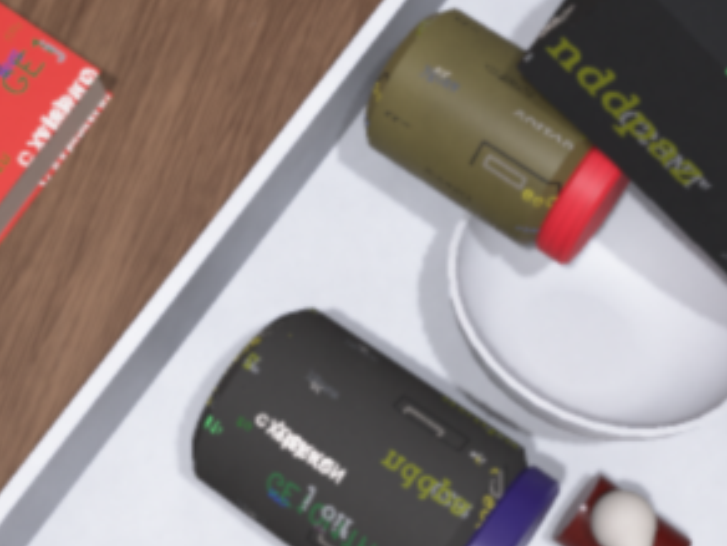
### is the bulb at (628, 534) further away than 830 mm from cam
nope

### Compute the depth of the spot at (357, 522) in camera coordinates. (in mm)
456

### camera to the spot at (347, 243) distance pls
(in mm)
575

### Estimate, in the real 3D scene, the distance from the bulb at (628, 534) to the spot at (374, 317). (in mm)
149

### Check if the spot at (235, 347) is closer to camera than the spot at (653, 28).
nope

